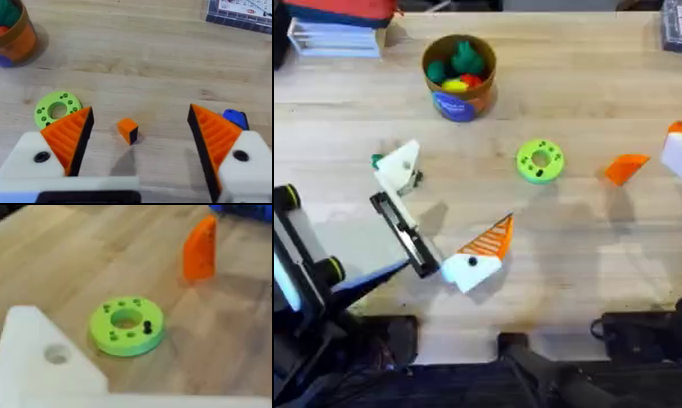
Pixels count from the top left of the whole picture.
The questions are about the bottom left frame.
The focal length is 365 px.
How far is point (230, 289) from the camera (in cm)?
48.1
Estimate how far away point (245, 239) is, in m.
0.58
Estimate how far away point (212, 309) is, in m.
0.45
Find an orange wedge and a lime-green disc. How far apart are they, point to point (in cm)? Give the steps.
Orange wedge: pixel (200, 247), depth ≈ 48.0 cm
Lime-green disc: pixel (127, 326), depth ≈ 43.9 cm
Offset in the image plane ≈ 13.8 cm
Depth offset = 48.0 - 43.9 = 4.1 cm
Straight-line distance = sqrt(offset in the image plane^2 + depth offset^2) = sqrt(13.8^2 + 4.1^2) = 14.4 cm
